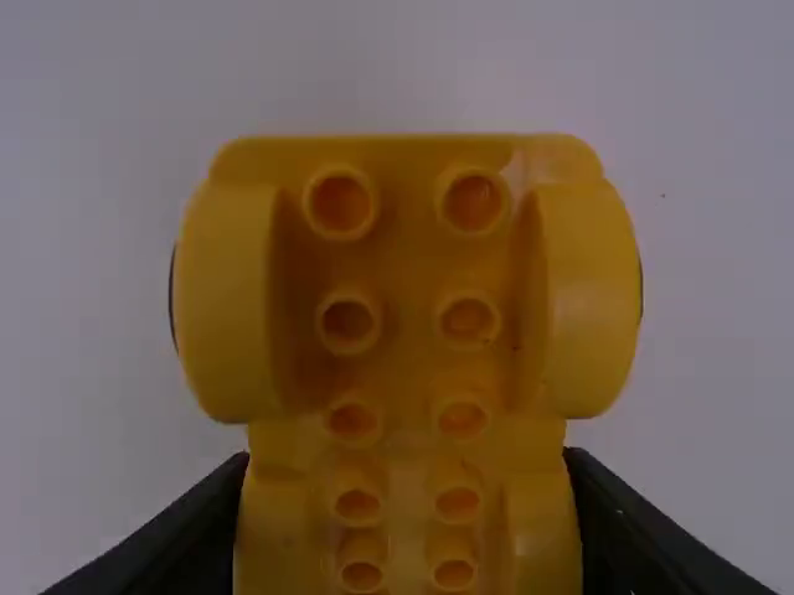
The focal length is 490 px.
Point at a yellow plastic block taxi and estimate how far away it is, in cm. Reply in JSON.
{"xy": [403, 285], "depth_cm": 6.9}
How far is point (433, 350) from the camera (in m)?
0.072
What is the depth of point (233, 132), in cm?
12.7
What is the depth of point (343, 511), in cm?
7.7
